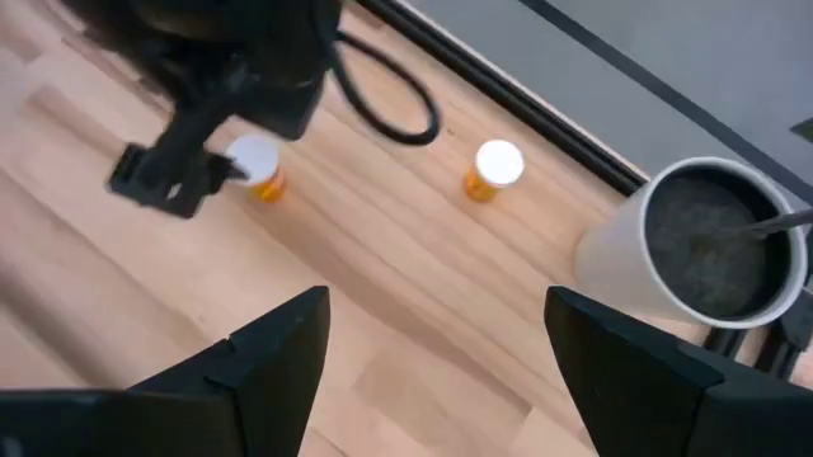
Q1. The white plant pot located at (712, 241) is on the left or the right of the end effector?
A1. Right

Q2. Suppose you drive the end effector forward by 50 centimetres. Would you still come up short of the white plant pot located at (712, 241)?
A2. No

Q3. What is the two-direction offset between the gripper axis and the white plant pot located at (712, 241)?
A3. Right 22.8 centimetres, then down 6.3 centimetres

